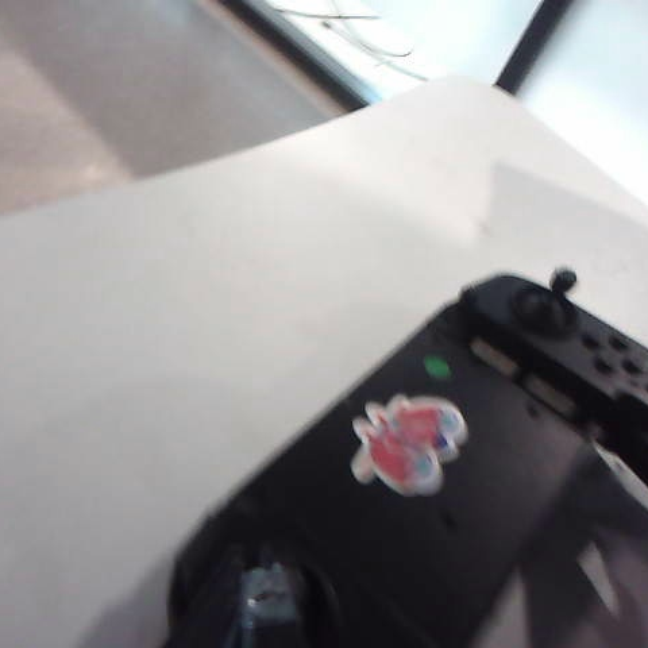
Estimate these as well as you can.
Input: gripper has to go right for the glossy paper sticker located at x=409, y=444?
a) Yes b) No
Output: a) Yes
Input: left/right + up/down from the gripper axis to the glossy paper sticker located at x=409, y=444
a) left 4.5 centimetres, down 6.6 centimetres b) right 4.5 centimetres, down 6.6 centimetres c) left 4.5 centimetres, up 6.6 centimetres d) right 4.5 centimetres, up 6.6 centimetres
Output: b) right 4.5 centimetres, down 6.6 centimetres
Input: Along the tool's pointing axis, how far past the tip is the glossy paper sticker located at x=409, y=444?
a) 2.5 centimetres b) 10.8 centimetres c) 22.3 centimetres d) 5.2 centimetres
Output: b) 10.8 centimetres
